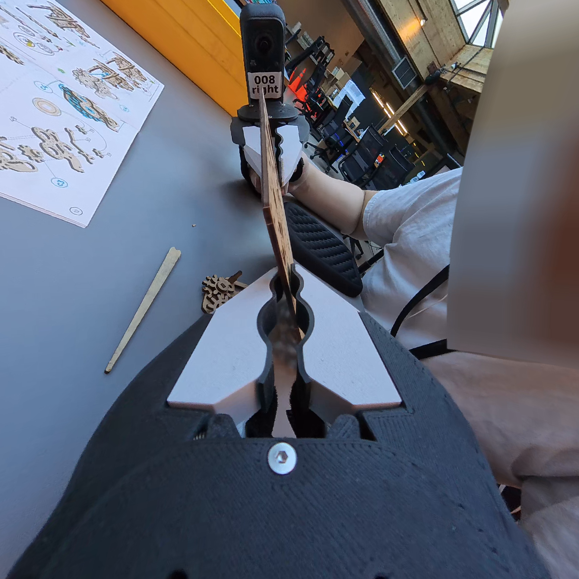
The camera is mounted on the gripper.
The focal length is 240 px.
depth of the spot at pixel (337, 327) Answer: 3.5 in
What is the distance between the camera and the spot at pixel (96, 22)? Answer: 12.0 in
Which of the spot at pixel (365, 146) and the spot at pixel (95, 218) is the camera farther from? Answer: the spot at pixel (365, 146)
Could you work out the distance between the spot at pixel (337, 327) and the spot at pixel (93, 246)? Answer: 6.4 in
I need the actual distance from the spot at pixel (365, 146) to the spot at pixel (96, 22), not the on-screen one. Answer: 138.8 in
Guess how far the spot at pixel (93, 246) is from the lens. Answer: 6.1 in
